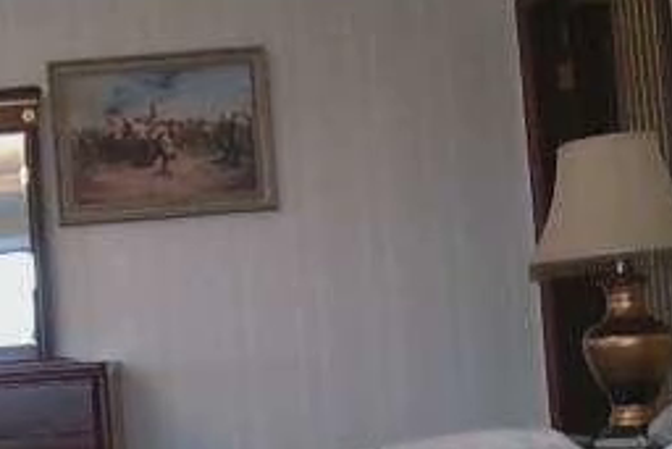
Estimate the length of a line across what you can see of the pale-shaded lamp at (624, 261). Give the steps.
Physical size ≈ 58.6 cm
Edge pixels: (570, 141), (671, 367)
Size in pixels = √((671 - 570)² + (367 - 141)²) = 248 px
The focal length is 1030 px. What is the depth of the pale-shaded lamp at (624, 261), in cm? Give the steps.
Depth = focal length · physical size / size in pixels = 1030 · 58.6 / 248 = 243.4 cm
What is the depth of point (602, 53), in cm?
349.1
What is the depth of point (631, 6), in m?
2.773
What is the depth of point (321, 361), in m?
3.736
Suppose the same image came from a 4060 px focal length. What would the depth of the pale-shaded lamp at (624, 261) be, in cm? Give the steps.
Depth = focal length · physical size / size in pixels = 4060 · 58.6 / 248 = 959.3 cm
